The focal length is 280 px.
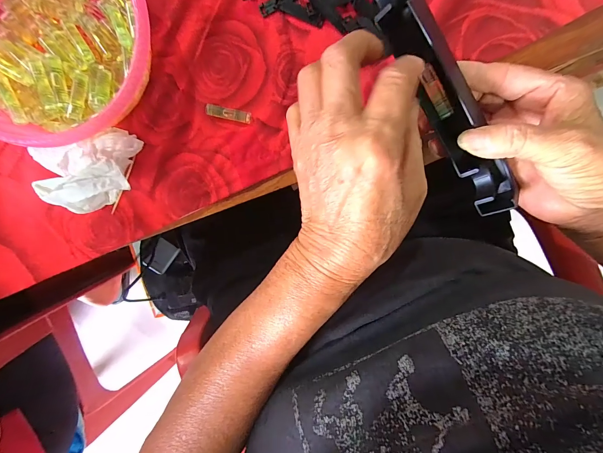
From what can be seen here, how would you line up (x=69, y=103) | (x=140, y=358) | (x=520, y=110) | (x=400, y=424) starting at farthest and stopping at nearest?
(x=140, y=358) > (x=69, y=103) > (x=520, y=110) > (x=400, y=424)

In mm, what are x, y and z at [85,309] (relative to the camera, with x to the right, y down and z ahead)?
(-558, 214, 729)

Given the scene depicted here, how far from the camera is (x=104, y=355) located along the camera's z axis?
75.0 centimetres

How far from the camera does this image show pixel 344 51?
0.152 meters

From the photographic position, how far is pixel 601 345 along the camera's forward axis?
15.3 cm

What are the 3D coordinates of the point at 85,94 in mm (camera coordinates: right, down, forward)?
(-181, -111, 236)

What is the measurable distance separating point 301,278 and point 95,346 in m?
0.823

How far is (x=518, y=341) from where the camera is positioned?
0.510 ft

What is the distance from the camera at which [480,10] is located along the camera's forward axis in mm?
263

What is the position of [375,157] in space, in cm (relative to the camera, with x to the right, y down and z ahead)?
(3.9, -3.7, 15.1)

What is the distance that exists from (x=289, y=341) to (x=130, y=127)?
0.763 ft

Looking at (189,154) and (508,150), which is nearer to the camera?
(508,150)

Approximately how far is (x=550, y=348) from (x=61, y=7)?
1.417 feet

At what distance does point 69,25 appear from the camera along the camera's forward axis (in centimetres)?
24.0

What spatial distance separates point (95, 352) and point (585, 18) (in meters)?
1.067

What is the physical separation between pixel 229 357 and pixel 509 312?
182mm

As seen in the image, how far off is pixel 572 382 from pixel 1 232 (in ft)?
1.447

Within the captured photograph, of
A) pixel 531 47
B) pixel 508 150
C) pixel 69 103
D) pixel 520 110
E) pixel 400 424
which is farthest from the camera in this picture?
pixel 531 47

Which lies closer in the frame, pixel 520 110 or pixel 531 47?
pixel 520 110

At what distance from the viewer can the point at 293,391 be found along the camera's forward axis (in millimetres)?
197

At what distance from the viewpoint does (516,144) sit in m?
0.176

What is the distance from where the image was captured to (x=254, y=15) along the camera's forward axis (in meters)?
0.258

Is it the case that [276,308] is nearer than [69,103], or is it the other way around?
[276,308]
